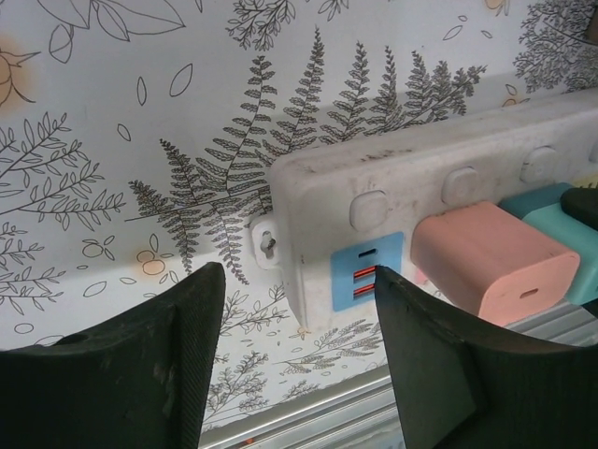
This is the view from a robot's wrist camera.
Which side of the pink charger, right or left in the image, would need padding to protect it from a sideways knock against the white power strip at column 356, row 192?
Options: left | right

left

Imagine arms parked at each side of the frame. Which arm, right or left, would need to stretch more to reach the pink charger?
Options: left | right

left

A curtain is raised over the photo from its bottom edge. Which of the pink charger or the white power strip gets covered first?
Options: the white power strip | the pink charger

the pink charger

